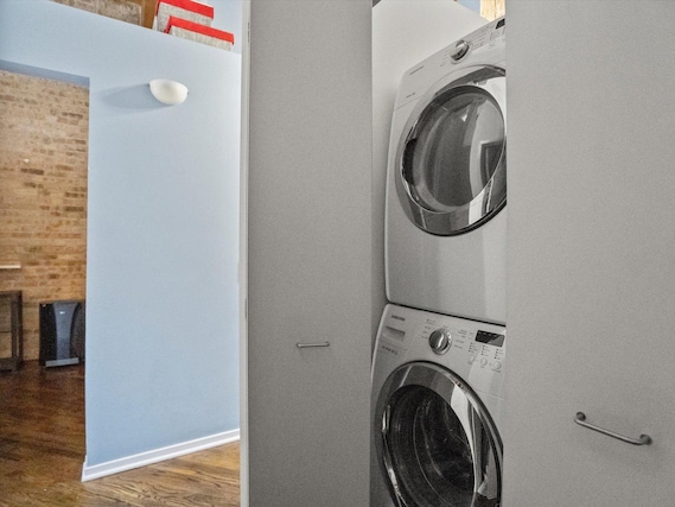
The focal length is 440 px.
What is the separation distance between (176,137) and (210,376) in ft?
4.69

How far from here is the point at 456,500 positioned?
133cm

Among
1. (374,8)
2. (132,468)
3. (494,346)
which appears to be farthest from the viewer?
(132,468)

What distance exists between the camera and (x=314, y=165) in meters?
1.49

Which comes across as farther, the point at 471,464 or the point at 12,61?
the point at 12,61

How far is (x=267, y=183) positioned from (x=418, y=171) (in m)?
0.55

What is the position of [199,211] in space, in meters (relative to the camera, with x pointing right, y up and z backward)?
(-0.82, 0.25, -2.65)

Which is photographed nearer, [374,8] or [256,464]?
[256,464]

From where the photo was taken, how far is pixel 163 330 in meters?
2.51

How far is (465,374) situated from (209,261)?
6.10ft

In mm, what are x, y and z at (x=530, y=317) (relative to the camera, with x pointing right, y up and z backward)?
(390, -129, -875)

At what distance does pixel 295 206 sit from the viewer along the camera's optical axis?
1459mm

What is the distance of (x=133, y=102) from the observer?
2.41 metres

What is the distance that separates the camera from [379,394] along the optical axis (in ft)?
5.16

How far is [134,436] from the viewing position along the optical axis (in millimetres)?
2406

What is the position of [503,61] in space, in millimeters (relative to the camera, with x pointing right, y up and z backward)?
(478, 552, -1249)

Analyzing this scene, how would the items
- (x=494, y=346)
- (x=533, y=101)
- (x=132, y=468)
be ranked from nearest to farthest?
(x=533, y=101), (x=494, y=346), (x=132, y=468)

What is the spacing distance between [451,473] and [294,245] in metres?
0.88

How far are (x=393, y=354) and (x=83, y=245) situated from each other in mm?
4471

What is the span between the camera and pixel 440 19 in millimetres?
1972

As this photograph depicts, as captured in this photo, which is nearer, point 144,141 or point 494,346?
point 494,346

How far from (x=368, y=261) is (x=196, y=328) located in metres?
1.49

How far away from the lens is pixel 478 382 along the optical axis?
1206 mm
